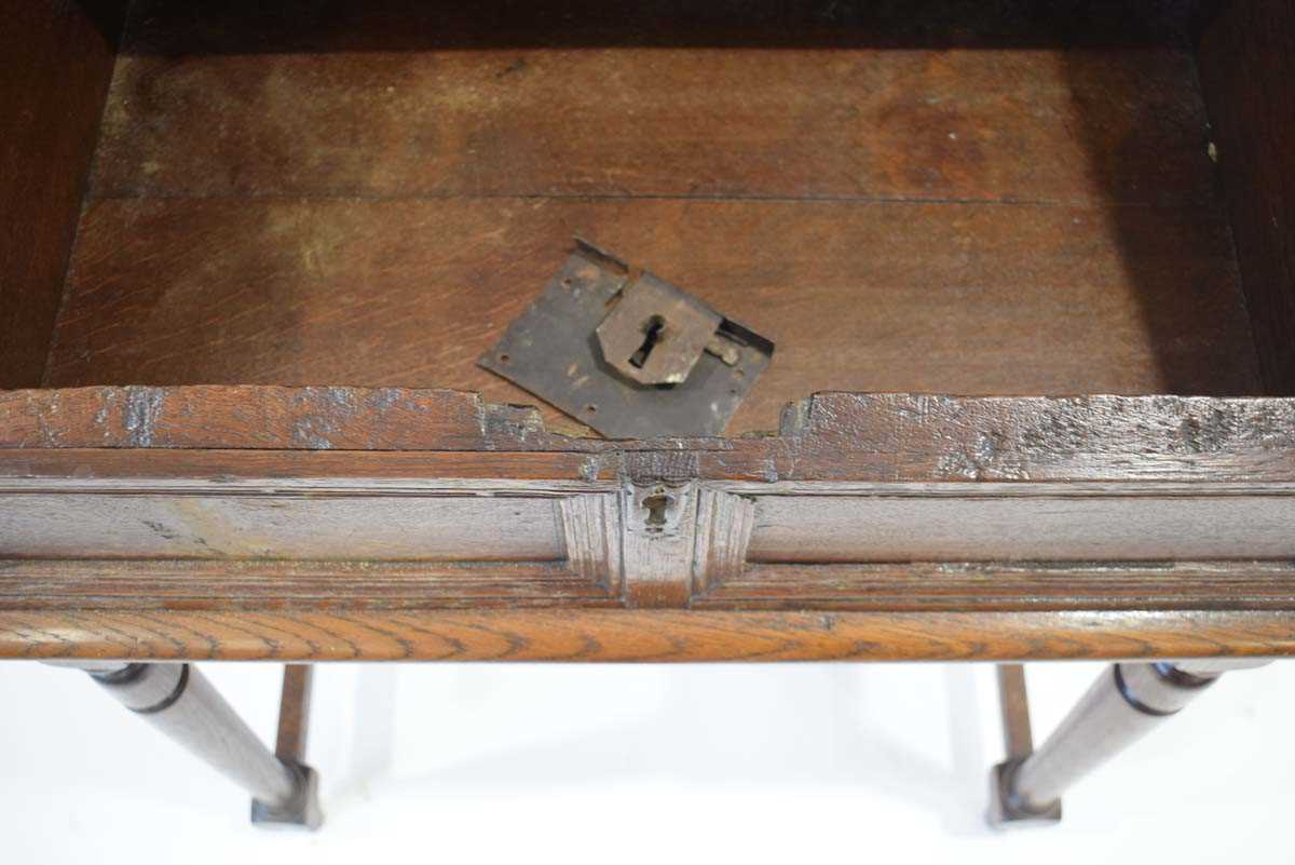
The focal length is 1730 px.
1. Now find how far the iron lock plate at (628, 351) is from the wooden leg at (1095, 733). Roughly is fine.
about 13 in
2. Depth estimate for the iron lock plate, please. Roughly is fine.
about 37 in
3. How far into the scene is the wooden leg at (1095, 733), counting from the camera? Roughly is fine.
about 37 in
